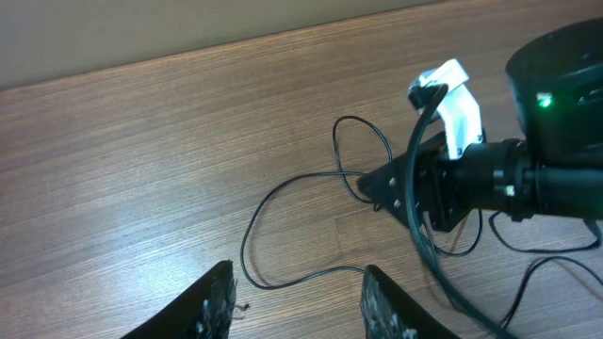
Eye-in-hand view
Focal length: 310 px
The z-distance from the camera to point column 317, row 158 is 401 mm.
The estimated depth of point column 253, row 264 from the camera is 365 mm.
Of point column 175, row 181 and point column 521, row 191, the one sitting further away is point column 175, row 181.
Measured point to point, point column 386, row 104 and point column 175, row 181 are 300 mm apart.
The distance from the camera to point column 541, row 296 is 358 mm.
